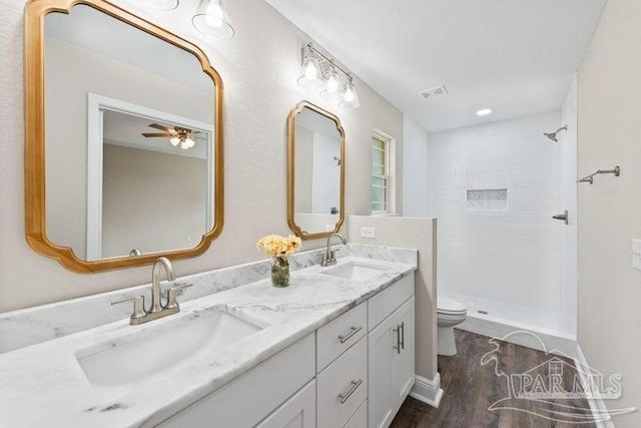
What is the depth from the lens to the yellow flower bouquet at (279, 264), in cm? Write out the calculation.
Edges: (278, 234), (278, 287)
Physical size across the view ≈ 25.3 cm
Size in pixels = 287 - 234 = 53 px
Focal length ≈ 280 px
Depth = focal length * physical size / size in pixels = 280 * 25.3 / 53 = 133.7 cm
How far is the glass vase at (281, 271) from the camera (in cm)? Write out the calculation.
Edges: (279, 255), (281, 287)
Physical size across the view ≈ 15.4 cm
Size in pixels = sqrt((281 - 279)^2 + (287 - 255)^2) = 32 px
Depth = focal length * physical size / size in pixels = 280 * 15.4 / 32 = 134.8 cm
